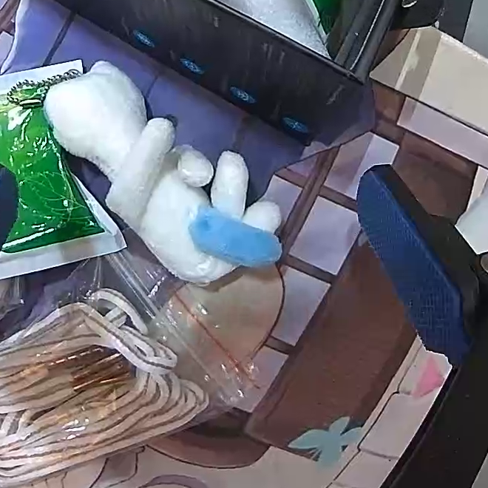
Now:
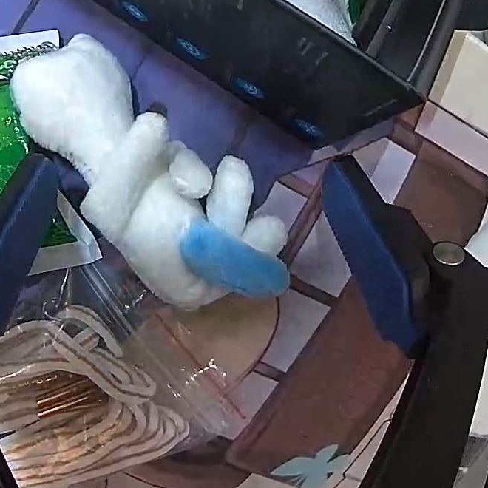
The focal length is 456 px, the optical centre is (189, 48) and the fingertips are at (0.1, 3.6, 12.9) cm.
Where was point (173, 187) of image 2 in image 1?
[180, 179]
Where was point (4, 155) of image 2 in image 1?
[41, 164]
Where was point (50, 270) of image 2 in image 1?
[83, 258]
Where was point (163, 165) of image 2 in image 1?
[171, 162]
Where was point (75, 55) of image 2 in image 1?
[96, 79]
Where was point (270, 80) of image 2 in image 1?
[258, 87]
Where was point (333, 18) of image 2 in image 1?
[306, 31]
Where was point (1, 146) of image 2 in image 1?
[39, 157]
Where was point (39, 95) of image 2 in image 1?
[68, 113]
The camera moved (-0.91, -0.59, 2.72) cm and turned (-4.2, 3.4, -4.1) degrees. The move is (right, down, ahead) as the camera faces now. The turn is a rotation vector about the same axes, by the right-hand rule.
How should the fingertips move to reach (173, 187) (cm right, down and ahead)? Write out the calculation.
Match in image 1: (180, 179)
Lens distortion: small
With the camera's turn undone = (180, 179) rotated by (4.2, -3.4, 4.1) degrees = (145, 142)
Shift in y = 142 - 187 = -45 px
Pixels from centre = 142 - 48 = 94 px
Depth = (focal length * move down - pixels from centre * move ahead) / shift = (456 * (-0.59) - 94 * 2.72) / (-45) = (-269.04 - 255.68) / (-45) = -524.72 / (-45) = 11.7 cm
Right of the camera = (x - centre x) * depth / focal length = (173 - 189) * 11.7 / 456 = -0.4 cm
Down from the camera = (y - centre y) * depth / focal length = (187 - 48) * 11.7 / 456 = 3.6 cm
Offset = (right, down, depth) - fingertips = (-0.4, 3.6, 11.7) - (0.1, 3.6, 12.9) = (-0.5, 0.0, -1.2) cm
Would closing now pinch that exact spot? yes
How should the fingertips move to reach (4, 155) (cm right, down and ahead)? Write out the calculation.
Match in image 1: (41, 164)
Lens distortion: noticeable, but triangulation still works here
With the camera's turn undone = (41, 164) rotated by (4.2, -3.4, 4.1) degrees = (6, 119)
Shift in y = 119 - 155 = -36 px
Pixels from centre = 119 - 48 = 71 px
Depth = (focal length * move down - pixels from centre * move ahead) / shift = (456 * (-0.59) - 71 * 2.72) / (-36) = (-269.04 - 193.12) / (-36) = -462.16 / (-36) = 12.8 cm
Right of the camera: about -5.6 cm
Down from the camera: about 3.3 cm
Offset = (right, down, depth) - fingertips = (-5.6, 3.3, 12.8) - (0.1, 3.6, 12.9) = (-5.7, -0.3, -0.1) cm
Would closing now pinch that exact spot? no
